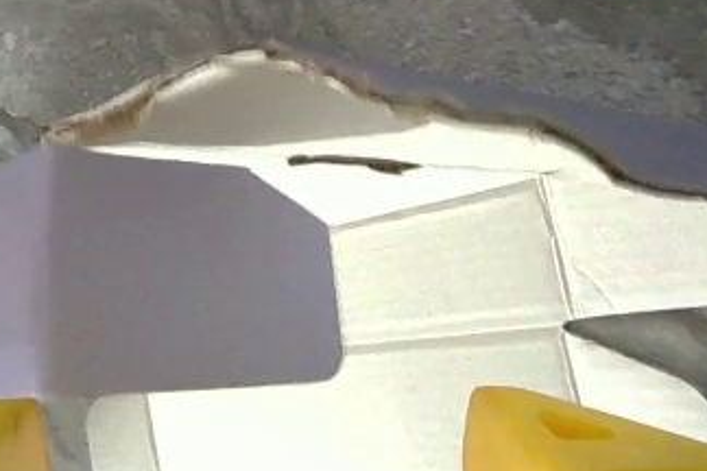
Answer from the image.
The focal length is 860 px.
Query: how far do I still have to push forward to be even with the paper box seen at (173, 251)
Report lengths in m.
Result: 0.056 m
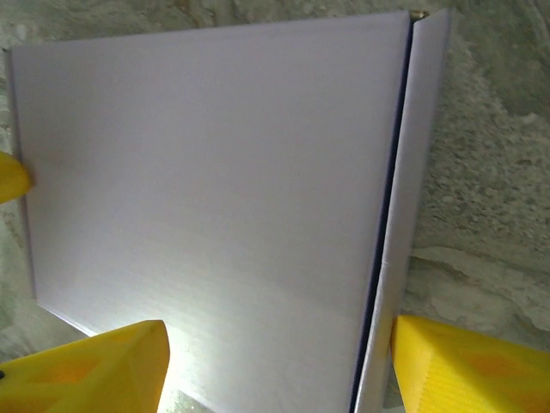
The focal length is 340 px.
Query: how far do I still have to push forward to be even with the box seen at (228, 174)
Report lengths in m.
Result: 0.033 m
